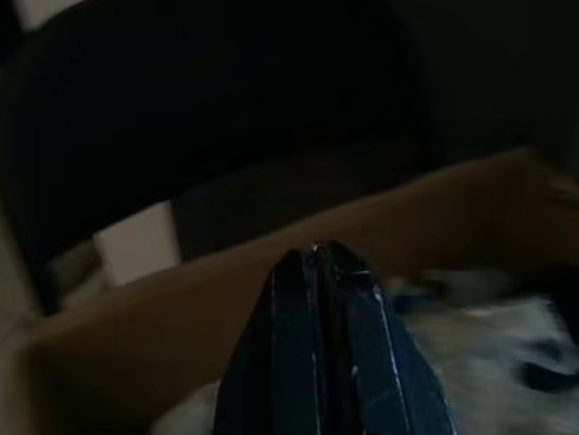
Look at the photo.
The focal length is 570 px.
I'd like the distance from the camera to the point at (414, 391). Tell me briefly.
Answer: Looks like 74 millimetres.
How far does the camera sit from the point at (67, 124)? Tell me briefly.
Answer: Its depth is about 434 millimetres.
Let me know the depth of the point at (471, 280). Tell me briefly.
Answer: Around 500 millimetres.
